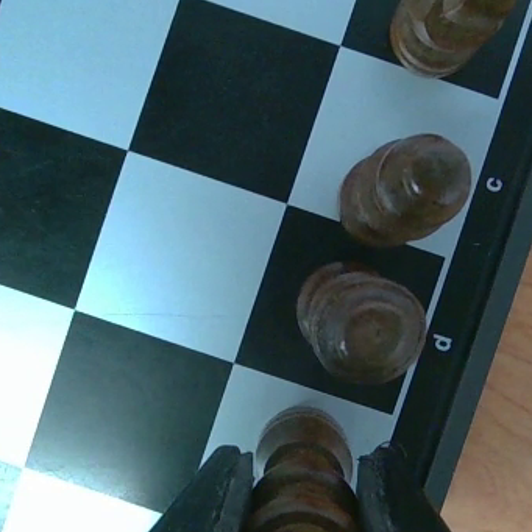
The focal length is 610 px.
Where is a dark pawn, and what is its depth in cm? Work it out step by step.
Pixel: (403, 191)
Endpoints: (382, 147), (426, 234)
Apparent size = sqrt((426 - 382)**2 + (234 - 147)**2) = 97 px
Actual size ~ 1.3 cm
Distance from the camera = focal length * actual size / apparent size = 610 * 1.3 / 97 = 8.2 cm
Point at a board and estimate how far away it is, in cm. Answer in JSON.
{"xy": [88, 119], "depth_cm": 11.5}
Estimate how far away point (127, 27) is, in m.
0.115
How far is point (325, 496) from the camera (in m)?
0.073
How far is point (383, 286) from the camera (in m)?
0.071
